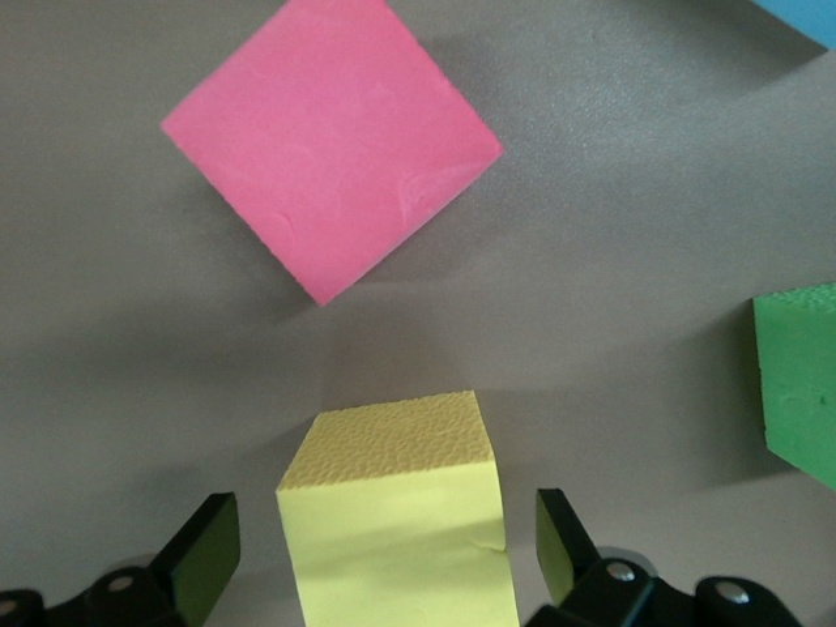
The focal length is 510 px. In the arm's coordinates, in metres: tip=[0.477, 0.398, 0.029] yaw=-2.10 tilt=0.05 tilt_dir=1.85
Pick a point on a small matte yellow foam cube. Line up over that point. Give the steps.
Small matte yellow foam cube: pixel (389, 502)
Going straight down, the gripper lands at: (387, 499)
Offset right in the picture ≈ 0.004 m
Offset up in the picture ≈ 0.014 m
Picture right, in the arm's axes = (cos(yaw), sin(yaw)) = (cos(-2.10), sin(-2.10)) = (-0.505, -0.863)
Picture up, in the arm's axes = (-sin(yaw), cos(yaw)) = (0.863, -0.505)
Move = offset right × picture right + offset up × picture up = 0.004 × (-0.505, -0.863) + 0.014 × (0.863, -0.505) = (0.010, -0.011) m
Goal = tip + move = (0.477, 0.398) + (0.010, -0.011) = (0.487, 0.387) m
Length of the move = √(0.010² + (-0.011)²) = 0.015 m
Already lined up (within 0.02 m)? 0.015 < 0.02, so yes
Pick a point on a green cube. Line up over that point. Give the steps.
Green cube: pixel (797, 319)
Going straight down, the gripper lands at: (387, 499)
Offset right in the picture ≈ 0.134 m
Offset up in the picture ≈ 0.055 m
Picture right, in the arm's axes = (cos(yaw), sin(yaw)) = (cos(-2.10), sin(-2.10)) = (-0.505, -0.863)
Picture up, in the arm's axes = (-sin(yaw), cos(yaw)) = (0.863, -0.505)
Move = offset right × picture right + offset up × picture up = 0.134 × (-0.505, -0.863) + 0.055 × (0.863, -0.505) = (-0.020, -0.143) m
Goal = tip + move = (0.477, 0.398) + (-0.020, -0.143) = (0.457, 0.255) m
Length of the move = √((-0.020)² + (-0.143)²) = 0.144 m
Already lined up (within 0.02 m)? 0.144 ≥ 0.02, so no
